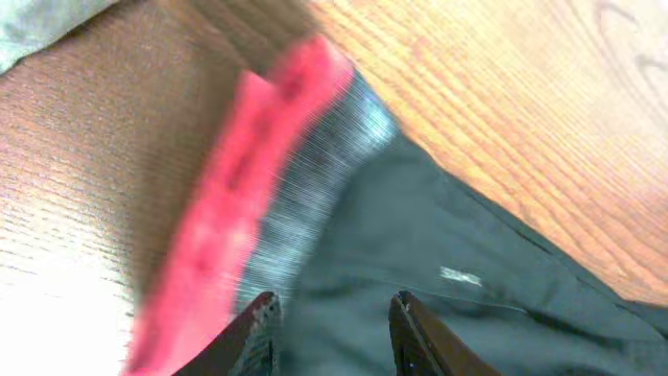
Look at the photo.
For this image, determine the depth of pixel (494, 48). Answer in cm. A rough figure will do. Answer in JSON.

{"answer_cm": 27}

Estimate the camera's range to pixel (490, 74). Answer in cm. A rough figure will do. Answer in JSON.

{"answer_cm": 27}

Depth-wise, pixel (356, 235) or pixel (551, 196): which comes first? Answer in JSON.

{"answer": "pixel (356, 235)"}

